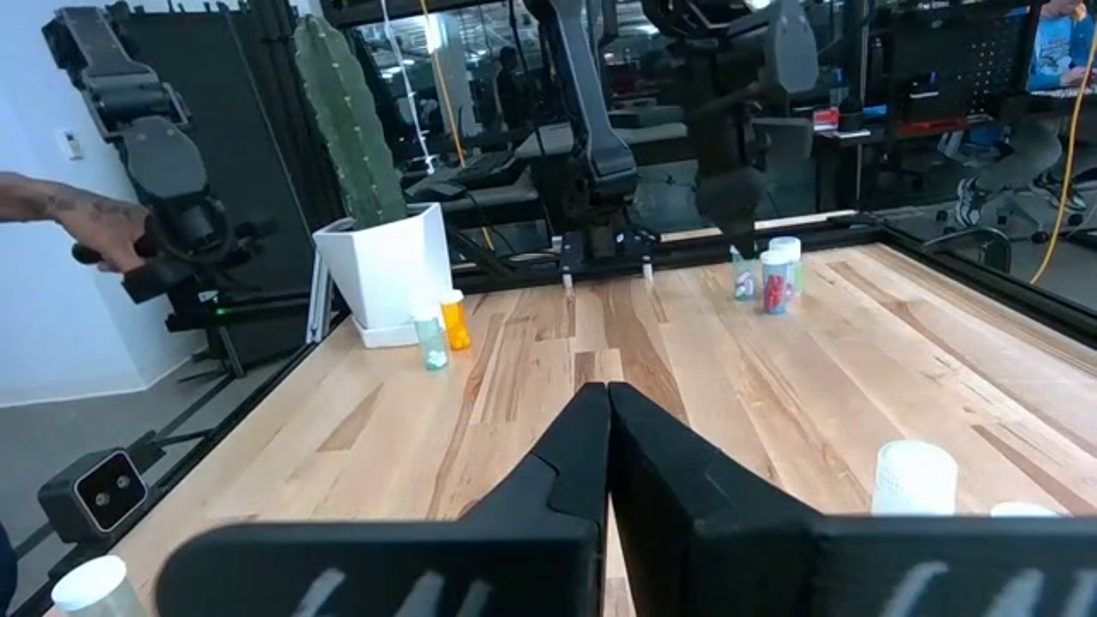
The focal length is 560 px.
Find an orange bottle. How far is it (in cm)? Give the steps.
Location: (458, 335)
Edge pixels: (450, 292), (461, 348)
Span in the image = sqrt((461 - 450)^2 + (348 - 292)^2) = 57 px
True span ≈ 6.1 cm
Depth = focal length * true span / span in the image = 560 * 6.1 / 57 = 59.9 cm
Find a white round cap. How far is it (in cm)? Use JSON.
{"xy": [89, 583], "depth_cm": 25.0}
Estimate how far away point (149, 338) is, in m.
2.679
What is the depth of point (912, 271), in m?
0.617
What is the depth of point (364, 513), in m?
0.370
